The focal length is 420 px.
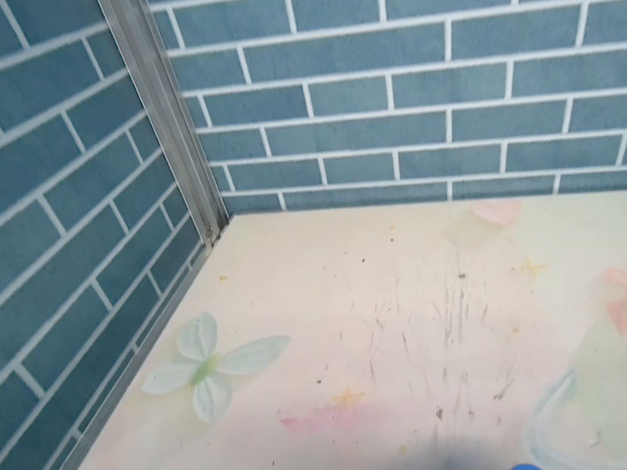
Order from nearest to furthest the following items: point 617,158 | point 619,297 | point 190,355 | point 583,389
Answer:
point 583,389 < point 619,297 < point 190,355 < point 617,158

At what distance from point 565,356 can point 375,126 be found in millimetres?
295

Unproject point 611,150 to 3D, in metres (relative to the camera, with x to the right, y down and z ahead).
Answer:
(0.324, -0.086, 0.413)

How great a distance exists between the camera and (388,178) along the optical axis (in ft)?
1.632

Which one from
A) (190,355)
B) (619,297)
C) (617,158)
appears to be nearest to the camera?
(619,297)

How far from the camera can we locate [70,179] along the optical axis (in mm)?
399

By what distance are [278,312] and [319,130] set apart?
207 mm

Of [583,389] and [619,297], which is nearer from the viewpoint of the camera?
[583,389]

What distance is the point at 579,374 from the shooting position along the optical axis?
263mm

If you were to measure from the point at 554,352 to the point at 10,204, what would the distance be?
0.418m

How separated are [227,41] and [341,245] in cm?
23.2

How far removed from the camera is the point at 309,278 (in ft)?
1.352

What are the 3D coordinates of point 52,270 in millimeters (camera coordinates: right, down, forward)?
(-209, 29, 375)

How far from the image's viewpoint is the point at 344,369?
0.317 meters

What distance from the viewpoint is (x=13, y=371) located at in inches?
13.33

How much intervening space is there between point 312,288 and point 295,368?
0.284 feet

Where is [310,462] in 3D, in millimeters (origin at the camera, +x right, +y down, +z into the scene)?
(-1, 138, 267)

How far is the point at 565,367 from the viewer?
0.886ft

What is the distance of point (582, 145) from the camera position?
418 millimetres

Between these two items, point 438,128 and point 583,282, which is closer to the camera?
point 583,282

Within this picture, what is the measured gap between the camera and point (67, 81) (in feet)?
1.316

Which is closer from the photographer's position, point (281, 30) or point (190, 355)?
point (190, 355)

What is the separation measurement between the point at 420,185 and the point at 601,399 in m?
0.297
